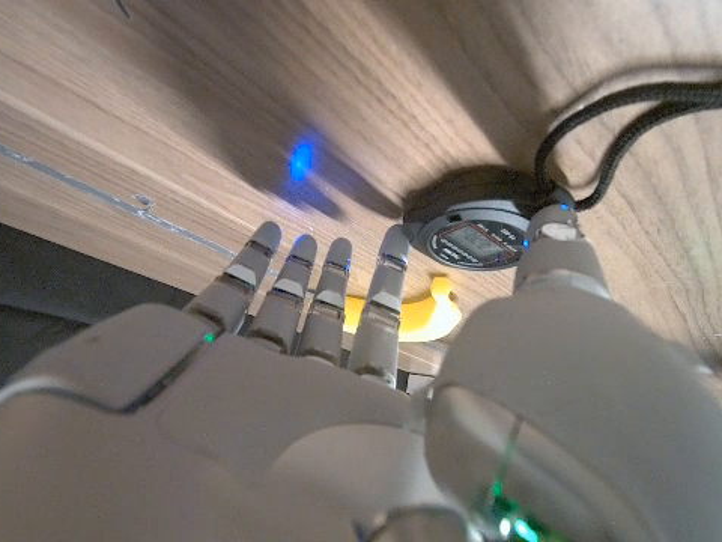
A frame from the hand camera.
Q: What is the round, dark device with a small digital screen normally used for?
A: Measuring elapsed time
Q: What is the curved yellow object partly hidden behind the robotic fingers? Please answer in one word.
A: Banana
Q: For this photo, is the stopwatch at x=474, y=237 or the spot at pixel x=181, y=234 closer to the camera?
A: the stopwatch at x=474, y=237
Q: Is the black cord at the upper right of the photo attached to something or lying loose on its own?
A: The black cord is attached to the device with the small screen.
